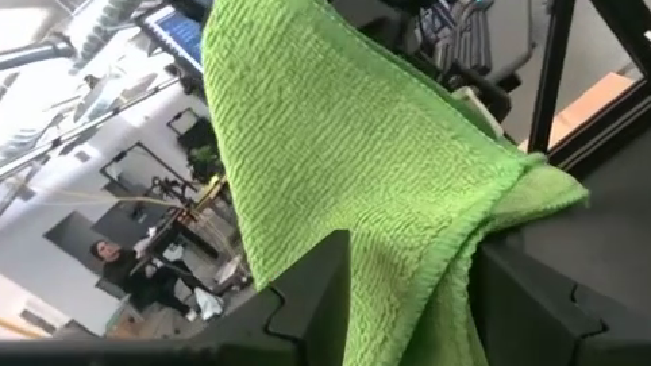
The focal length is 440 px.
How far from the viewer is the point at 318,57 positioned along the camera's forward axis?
0.406 ft

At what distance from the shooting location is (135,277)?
511.3 cm

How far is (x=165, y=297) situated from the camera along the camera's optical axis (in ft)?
17.096

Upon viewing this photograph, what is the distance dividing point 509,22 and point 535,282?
116.9 centimetres

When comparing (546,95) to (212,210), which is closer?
(546,95)

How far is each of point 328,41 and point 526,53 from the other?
900 mm

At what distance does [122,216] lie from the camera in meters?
5.150

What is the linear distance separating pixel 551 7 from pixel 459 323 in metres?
0.538

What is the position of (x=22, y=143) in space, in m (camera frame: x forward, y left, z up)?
(5.099, 3.303, 0.433)

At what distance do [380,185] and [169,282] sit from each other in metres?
5.531

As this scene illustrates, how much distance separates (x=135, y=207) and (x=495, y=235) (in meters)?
5.582

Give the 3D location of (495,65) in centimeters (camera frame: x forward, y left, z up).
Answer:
(94.0, -38.0, 26.4)

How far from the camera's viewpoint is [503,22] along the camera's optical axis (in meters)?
1.101

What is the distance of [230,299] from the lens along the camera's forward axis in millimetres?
5215

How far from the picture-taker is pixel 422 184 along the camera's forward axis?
115 mm

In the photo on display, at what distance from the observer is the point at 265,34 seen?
128 millimetres

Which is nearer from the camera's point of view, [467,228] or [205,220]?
[467,228]

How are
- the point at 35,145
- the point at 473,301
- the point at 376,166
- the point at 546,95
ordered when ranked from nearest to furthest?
the point at 473,301, the point at 376,166, the point at 546,95, the point at 35,145

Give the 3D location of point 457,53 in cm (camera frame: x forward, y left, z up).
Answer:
(111.9, -34.9, 34.3)

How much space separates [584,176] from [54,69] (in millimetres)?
5882

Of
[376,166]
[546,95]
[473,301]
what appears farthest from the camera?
[546,95]

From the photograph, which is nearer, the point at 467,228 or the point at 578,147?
the point at 467,228

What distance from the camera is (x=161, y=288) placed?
17.061 feet
